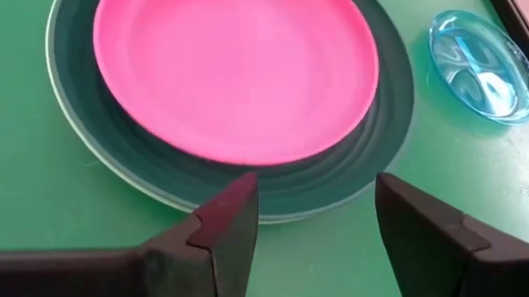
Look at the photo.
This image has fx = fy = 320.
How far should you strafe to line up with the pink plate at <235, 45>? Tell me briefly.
Roughly 53mm left.
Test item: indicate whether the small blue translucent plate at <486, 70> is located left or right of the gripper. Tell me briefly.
Right for the small blue translucent plate at <486, 70>.
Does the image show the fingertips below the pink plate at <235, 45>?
Yes.
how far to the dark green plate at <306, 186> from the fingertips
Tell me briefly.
Roughly 91mm.
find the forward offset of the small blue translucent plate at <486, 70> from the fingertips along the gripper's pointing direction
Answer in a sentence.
That'd be 281mm.
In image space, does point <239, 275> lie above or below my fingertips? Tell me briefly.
In the photo, point <239, 275> is below the fingertips.
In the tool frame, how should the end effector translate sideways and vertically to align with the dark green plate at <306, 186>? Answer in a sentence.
It's 1mm right and 42mm down.
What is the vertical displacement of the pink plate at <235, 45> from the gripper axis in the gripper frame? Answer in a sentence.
Offset is 37mm up.
